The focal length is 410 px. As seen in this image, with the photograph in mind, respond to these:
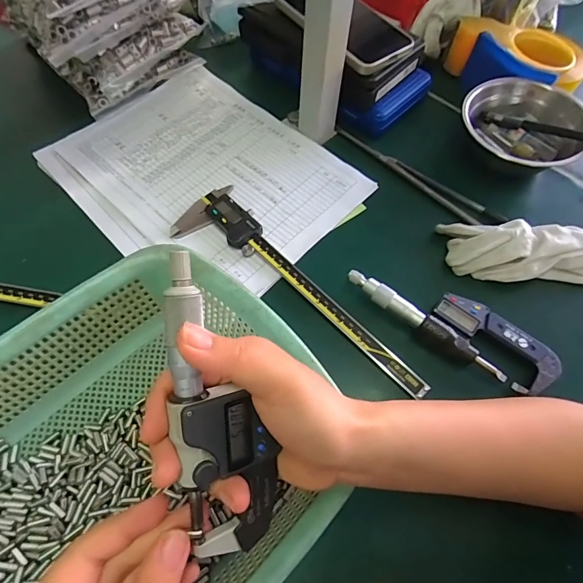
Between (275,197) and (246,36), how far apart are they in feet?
0.715

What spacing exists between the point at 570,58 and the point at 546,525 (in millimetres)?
473

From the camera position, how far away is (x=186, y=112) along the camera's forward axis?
19.08 inches

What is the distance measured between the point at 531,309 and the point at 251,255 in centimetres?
26.4

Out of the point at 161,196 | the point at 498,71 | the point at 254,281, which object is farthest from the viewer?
the point at 498,71

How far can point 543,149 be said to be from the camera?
433 millimetres

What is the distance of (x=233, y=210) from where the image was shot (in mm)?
406

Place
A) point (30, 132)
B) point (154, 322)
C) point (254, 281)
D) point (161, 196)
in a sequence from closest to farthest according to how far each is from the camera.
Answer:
point (154, 322), point (254, 281), point (161, 196), point (30, 132)

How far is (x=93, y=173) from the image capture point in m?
0.440

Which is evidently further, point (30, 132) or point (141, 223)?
point (30, 132)

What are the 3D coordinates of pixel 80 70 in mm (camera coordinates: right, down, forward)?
(-249, -260, 478)

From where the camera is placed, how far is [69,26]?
401 millimetres

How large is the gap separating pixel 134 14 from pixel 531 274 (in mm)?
478

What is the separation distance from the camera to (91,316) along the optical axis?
29.8cm

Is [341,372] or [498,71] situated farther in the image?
[498,71]

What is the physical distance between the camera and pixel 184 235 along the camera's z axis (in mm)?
405

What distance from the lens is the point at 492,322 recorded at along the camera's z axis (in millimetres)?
356

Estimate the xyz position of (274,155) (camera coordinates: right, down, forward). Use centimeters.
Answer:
(-2.0, -15.0, 45.5)

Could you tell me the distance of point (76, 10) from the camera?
0.388 metres

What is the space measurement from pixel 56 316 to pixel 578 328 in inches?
16.91

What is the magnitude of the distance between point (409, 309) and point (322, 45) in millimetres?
247

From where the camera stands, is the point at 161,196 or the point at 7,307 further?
the point at 161,196

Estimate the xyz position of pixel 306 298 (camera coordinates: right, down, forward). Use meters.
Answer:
(0.013, 0.007, 0.376)
